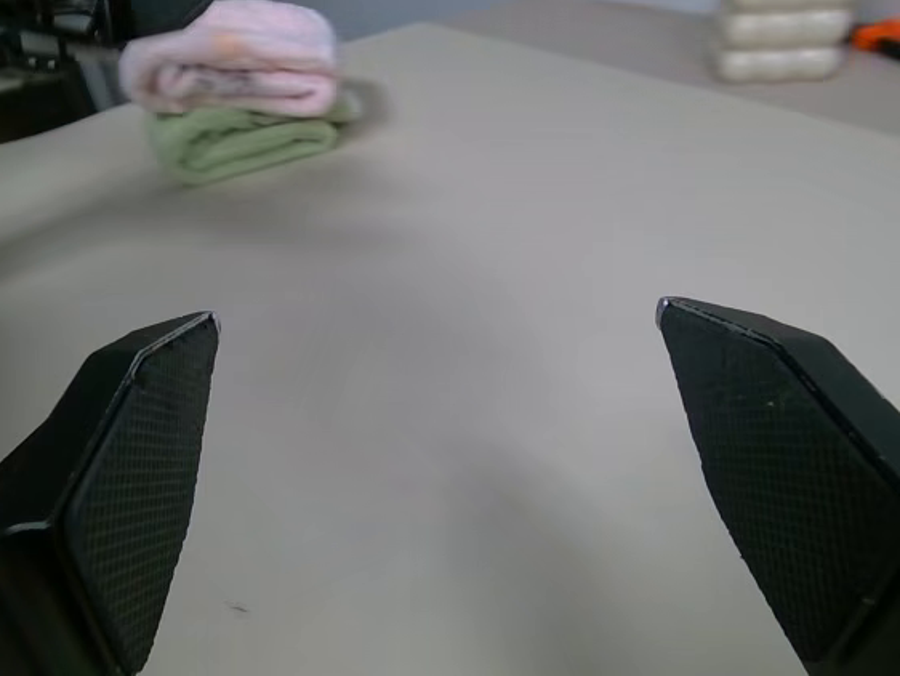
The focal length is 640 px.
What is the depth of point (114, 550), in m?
0.063
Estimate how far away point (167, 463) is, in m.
0.076
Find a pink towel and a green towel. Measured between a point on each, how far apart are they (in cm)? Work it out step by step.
Pink towel: pixel (236, 48), depth ≈ 45.0 cm
Green towel: pixel (239, 141), depth ≈ 47.1 cm
Gap in the image plane ≈ 6.2 cm
Depth gap = 47.1 − 45.0 = 2.1 cm
Straight-line distance = √(gap in the image plane² + depth gap²) = √(6.2² + 2.1²) = 6.5 cm
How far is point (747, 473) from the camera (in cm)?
7.7
